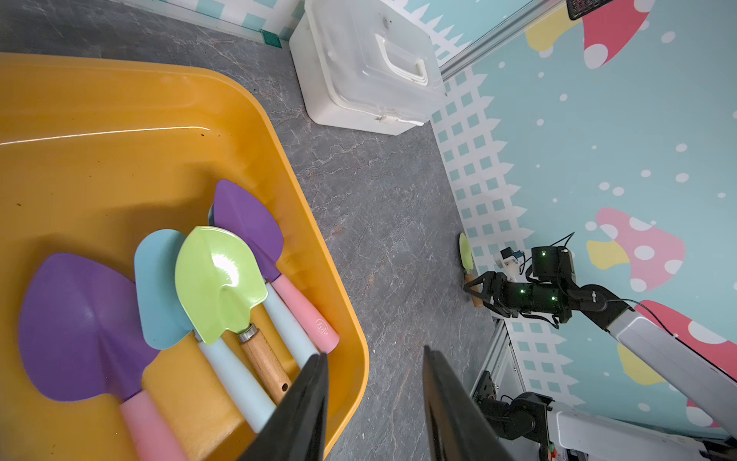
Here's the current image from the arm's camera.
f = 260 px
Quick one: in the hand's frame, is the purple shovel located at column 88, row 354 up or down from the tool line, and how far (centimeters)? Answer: down: 8.1 cm
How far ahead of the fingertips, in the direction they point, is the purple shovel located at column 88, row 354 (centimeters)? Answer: 6.9 cm
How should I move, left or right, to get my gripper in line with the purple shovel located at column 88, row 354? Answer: left
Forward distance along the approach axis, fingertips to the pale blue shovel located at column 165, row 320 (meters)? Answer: 0.099 m
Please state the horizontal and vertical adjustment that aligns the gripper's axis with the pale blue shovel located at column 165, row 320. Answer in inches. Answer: left: 7.0 in, down: 3.2 in
